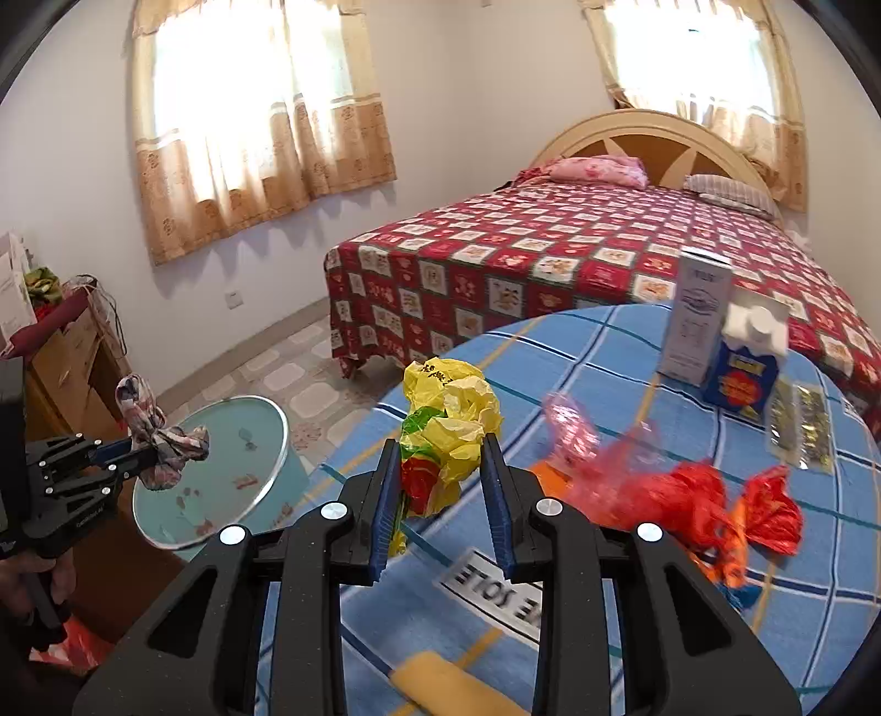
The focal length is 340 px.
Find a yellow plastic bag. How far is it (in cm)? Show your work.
Pixel: (454, 406)
Opposite edges: (401, 435), (482, 439)
Apparent size = sqrt((482 - 401)^2 + (439 - 435)^2) = 81 px
Real size ≈ 2.8 cm
Depth = focal length * real size / apparent size = 340 * 2.8 / 81 = 11.8 cm
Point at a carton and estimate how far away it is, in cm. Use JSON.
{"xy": [705, 272], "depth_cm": 21.9}
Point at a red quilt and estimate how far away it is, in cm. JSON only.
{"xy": [420, 284], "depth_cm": 83.2}
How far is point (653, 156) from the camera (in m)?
1.62
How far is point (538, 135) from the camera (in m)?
2.11
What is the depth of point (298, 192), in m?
1.52
